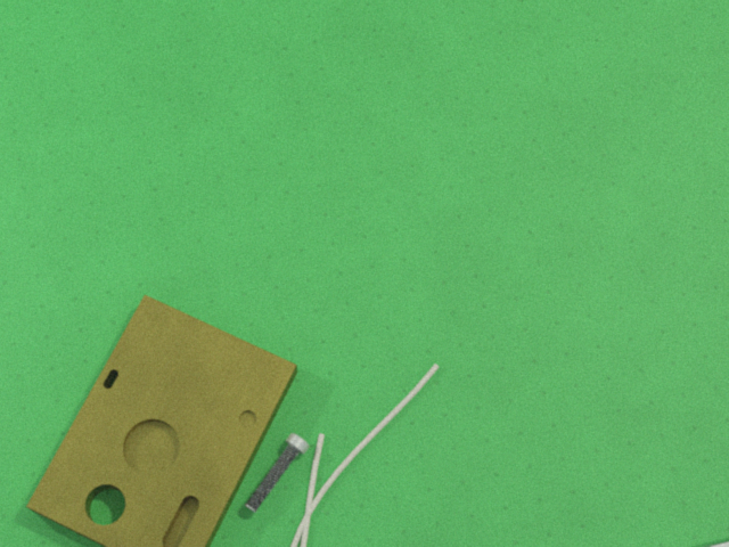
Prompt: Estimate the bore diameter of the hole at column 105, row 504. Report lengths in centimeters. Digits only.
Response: 3

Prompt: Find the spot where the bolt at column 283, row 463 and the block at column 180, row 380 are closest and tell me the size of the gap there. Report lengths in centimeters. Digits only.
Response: 1

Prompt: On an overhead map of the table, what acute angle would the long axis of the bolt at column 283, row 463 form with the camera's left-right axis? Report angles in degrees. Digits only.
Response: 55

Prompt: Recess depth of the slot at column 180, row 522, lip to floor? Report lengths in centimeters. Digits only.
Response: 2

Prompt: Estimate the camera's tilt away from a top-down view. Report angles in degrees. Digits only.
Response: 20

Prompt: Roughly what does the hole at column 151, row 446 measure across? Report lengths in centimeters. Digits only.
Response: 5

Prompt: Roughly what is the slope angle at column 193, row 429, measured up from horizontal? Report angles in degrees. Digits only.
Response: 0

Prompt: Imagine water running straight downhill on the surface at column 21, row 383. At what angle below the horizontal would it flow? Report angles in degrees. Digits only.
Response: 0

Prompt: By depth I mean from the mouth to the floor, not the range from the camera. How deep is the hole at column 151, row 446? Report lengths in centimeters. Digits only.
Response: 1

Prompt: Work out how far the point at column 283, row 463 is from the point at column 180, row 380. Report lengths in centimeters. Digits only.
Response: 11

